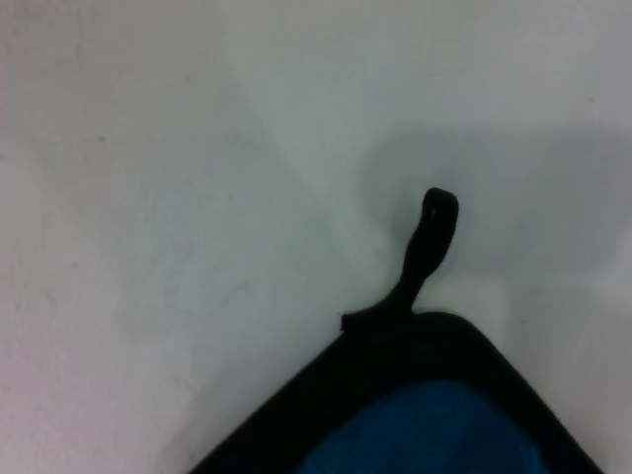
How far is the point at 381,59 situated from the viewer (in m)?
0.199

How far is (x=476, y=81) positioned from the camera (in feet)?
0.675

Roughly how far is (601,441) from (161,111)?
0.178m

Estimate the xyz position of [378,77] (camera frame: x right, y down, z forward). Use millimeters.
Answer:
(18, -53, 198)

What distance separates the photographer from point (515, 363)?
0.197 m

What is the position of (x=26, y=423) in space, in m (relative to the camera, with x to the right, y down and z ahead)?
(-0.081, 0.050, 0.164)

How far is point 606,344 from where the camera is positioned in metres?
0.206

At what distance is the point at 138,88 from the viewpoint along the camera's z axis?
0.594ft

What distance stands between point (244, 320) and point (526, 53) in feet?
0.439

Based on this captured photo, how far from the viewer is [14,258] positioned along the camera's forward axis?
168mm

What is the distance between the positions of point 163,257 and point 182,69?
5.8 centimetres

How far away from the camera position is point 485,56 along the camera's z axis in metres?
0.207

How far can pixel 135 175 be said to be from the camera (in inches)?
7.00

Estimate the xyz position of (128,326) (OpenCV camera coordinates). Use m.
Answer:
(-0.056, 0.025, 0.173)

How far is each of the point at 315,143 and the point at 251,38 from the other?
0.128 feet

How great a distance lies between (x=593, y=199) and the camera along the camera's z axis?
211 millimetres

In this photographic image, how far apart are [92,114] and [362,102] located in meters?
0.083

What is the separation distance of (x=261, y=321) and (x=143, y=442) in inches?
1.85
